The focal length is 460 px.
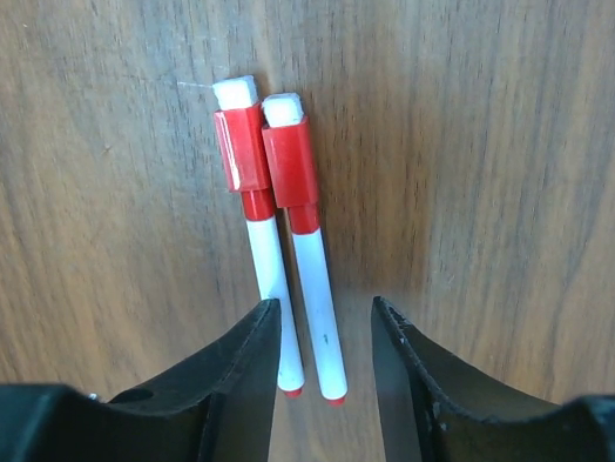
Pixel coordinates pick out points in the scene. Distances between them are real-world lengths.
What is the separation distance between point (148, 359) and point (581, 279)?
6.28 inches

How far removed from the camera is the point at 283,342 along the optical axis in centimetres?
16.1

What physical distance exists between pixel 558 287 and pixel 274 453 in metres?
0.13

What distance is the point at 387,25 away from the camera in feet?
0.41

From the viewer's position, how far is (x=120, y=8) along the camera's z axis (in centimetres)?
13.0

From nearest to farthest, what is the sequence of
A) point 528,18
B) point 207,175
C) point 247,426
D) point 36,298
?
point 247,426, point 528,18, point 207,175, point 36,298

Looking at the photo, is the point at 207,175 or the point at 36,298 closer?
the point at 207,175

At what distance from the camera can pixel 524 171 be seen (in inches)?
5.47

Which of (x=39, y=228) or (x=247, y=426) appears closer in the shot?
(x=247, y=426)

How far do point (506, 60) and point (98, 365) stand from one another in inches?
6.97

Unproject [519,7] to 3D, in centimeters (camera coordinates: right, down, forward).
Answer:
(5.7, -6.0, 12.2)

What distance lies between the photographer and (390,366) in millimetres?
99

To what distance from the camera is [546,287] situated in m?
0.15

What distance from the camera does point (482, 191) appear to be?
142 mm

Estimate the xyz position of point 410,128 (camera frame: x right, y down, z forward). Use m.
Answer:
(0.030, -0.030, 0.137)

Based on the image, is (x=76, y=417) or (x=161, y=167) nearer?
(x=76, y=417)

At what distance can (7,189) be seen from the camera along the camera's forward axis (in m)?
0.15

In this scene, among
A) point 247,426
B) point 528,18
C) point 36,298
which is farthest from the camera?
point 36,298

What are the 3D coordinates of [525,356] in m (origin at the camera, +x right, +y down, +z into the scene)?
(0.081, 0.047, 0.165)

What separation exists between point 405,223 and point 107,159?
0.315ft

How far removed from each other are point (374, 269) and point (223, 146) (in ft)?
0.21

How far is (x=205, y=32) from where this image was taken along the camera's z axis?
0.429ft
